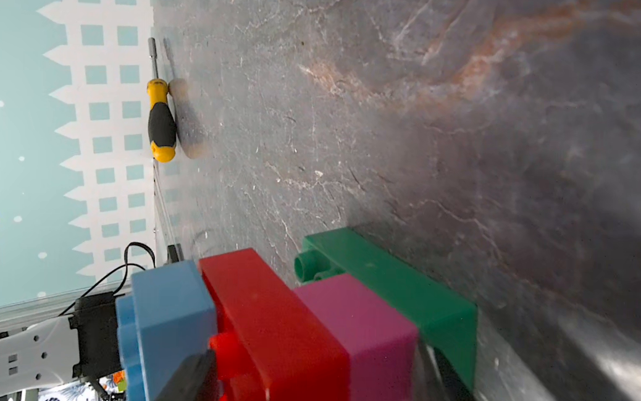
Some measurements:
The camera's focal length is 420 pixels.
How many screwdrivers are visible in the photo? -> One
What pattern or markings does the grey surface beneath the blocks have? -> Marble-like veins
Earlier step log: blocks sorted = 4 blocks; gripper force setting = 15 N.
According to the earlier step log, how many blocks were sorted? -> The log states that 4 blocks were sorted.
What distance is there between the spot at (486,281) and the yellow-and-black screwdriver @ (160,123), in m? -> approx 0.462 m
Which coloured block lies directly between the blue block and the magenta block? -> The red block lies between them.
